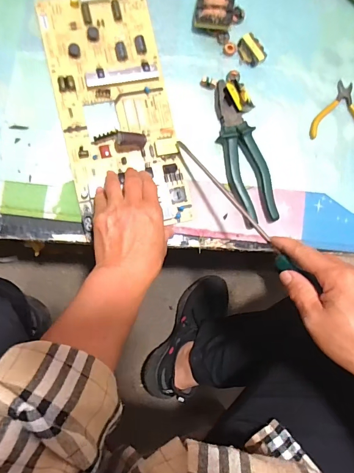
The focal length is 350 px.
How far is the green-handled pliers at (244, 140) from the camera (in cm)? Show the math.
Edge pixels: (222, 79), (258, 222)
Physical size parallel to the image plane ≈ 20.0 cm
Size in pixels = sqrt((258 - 222)^2 + (222 - 79)^2) = 147 px
Depth = focal length * physical size / size in pixels = 350 * 20.0 / 147 = 47.6 cm
